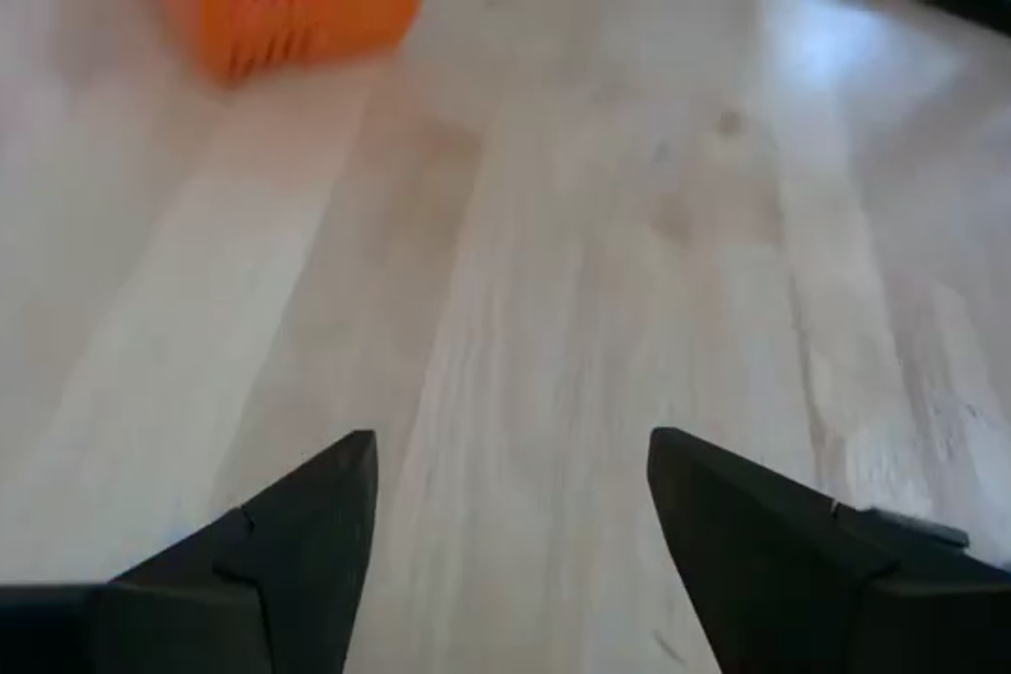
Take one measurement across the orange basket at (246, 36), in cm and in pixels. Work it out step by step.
True size ≈ 8.5 cm
Edge pixels: (186, 41), (397, 41)
Size in the image = 397 - 186 = 211 px
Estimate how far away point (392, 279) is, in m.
0.20
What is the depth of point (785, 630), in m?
0.07
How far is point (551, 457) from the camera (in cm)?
18.4
